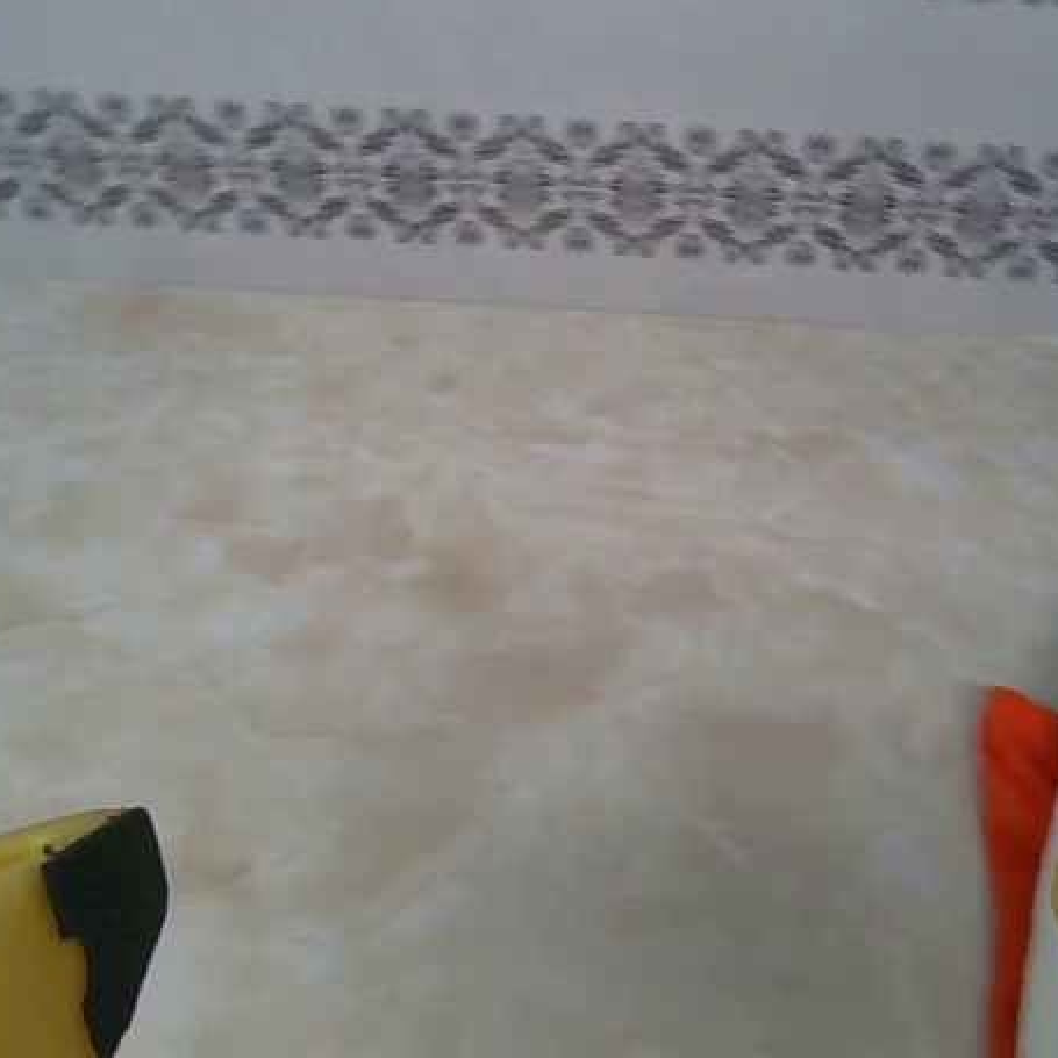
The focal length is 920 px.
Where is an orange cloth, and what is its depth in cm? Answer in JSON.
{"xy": [1019, 742], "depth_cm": 28.3}
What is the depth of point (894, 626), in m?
0.343
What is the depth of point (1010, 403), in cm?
46.1
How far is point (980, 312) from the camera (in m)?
0.505
